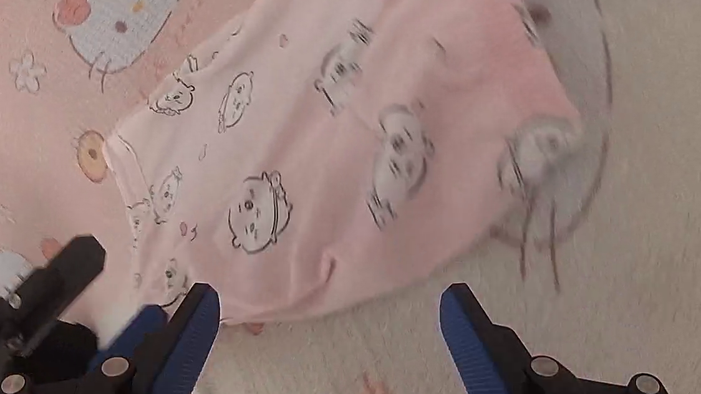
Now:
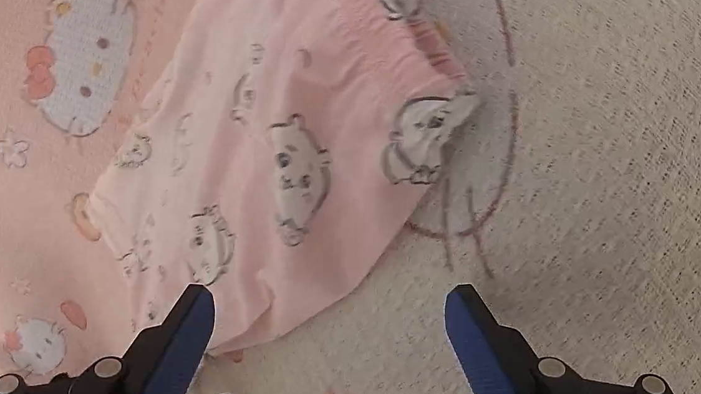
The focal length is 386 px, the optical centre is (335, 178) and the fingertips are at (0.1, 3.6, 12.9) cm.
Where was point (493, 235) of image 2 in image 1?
[567, 252]
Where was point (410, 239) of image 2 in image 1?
[488, 242]
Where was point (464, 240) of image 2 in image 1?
[541, 252]
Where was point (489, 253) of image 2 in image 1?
[561, 267]
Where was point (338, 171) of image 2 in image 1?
[441, 166]
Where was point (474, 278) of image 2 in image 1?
[542, 286]
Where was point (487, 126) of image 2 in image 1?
[579, 157]
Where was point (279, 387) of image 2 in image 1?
[303, 366]
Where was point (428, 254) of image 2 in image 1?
[503, 258]
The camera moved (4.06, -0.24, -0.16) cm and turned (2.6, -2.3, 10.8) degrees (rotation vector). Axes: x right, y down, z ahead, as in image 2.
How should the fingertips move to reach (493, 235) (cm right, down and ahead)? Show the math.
In image 1: (567, 252)
Lens distortion: too large to triangulate
Depth: about 11.3 cm
Right of the camera: about 5.0 cm
Down from the camera: about 1.8 cm
From the fingertips = (right, down, depth) - fingertips = (5.0, 1.8, 11.3) - (0.1, 3.6, 12.9) = (4.9, -1.8, -1.6) cm
Would closing now pinch that exact spot? no
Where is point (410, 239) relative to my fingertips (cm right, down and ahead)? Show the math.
In image 1: (488, 242)
Lens distortion: too large to triangulate
Depth: about 13.5 cm
Right of the camera = (x - centre x) * depth / focal length = (410 - 335) * 13.5 / 386 = 2.6 cm
Down from the camera = (y - centre y) * depth / focal length = (239 - 178) * 13.5 / 386 = 2.1 cm
From the fingertips = (right, down, depth) - fingertips = (2.6, 2.1, 13.5) - (0.1, 3.6, 12.9) = (2.5, -1.5, 0.6) cm
Would closing now pinch that exact spot? maybe
